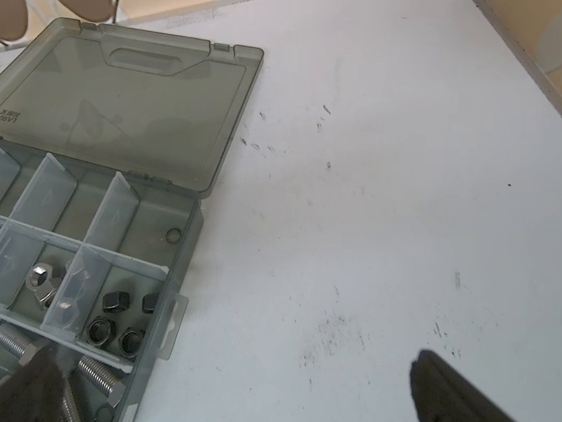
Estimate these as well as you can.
1. Along the viewing direction, how far away is the point at [545, 219]? Reply in plain English.
The distance from the camera to the point at [545, 219] is 34.8 cm.
2. How far off is the point at [318, 33] from whoever took this picture? Reply in plain English.
The estimated depth of the point at [318, 33] from the camera is 43.7 cm.
3. How far back from the lens is the point at [336, 407]? Reply in plain English.
The depth of the point at [336, 407] is 28.7 cm.
